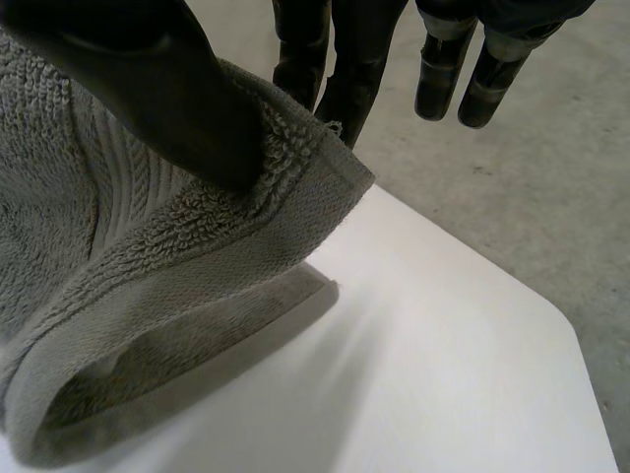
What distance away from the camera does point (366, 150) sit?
0.640 metres

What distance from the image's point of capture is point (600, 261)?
0.547m

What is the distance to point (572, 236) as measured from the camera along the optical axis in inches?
21.75

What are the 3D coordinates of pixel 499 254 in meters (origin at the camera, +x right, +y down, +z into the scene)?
(0.293, 0.033, 0.603)

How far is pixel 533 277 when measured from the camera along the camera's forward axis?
59.2 centimetres

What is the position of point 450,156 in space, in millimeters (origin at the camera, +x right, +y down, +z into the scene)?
(211, -117, 588)

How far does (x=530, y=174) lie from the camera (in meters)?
0.551

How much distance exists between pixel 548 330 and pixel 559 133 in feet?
0.867

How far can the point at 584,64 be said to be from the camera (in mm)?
486

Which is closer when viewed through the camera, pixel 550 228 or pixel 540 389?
pixel 540 389

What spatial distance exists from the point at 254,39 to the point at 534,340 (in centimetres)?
62.0

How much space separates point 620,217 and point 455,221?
213 millimetres

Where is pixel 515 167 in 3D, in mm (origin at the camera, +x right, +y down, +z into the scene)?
(293, -95, 555)

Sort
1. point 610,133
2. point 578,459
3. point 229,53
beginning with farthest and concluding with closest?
1. point 229,53
2. point 610,133
3. point 578,459

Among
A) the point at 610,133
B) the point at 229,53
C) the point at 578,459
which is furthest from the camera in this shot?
the point at 229,53

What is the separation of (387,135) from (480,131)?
0.452ft

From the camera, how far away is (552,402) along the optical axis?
1.264 ft

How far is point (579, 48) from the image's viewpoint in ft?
1.585

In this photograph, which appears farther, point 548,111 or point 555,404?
point 548,111

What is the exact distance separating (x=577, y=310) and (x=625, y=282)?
0.244ft

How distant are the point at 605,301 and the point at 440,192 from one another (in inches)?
11.14

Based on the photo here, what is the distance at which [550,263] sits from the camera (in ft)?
1.887

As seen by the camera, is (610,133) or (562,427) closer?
(562,427)
